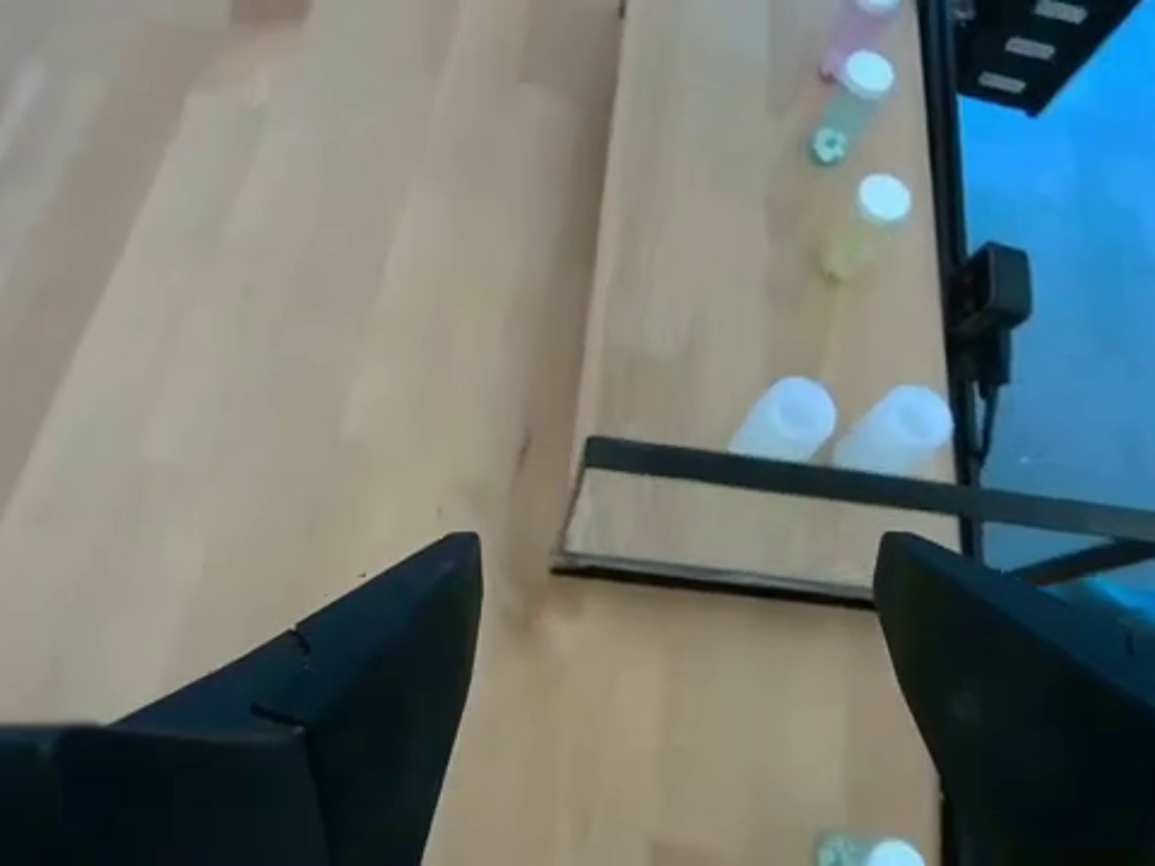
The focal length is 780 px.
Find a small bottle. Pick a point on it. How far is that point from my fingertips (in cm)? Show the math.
Where the fingertips would meet: pixel (675, 576), depth ≈ 11.0 cm
Small bottle: pixel (785, 429), depth ≈ 32.9 cm
Forward = object depth − fingertip depth = 32.9 − 11.0 = 21.9 cm
Right of the fingertips ≈ 6.7 cm
Down from the fingertips ≈ -2.3 cm
Distance = √(forward² + right² + down²) = √(21.9² + 6.7² + (-2.3)²) = 23.0 cm
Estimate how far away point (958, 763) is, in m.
0.084
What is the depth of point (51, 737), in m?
0.036
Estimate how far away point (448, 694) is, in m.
0.093
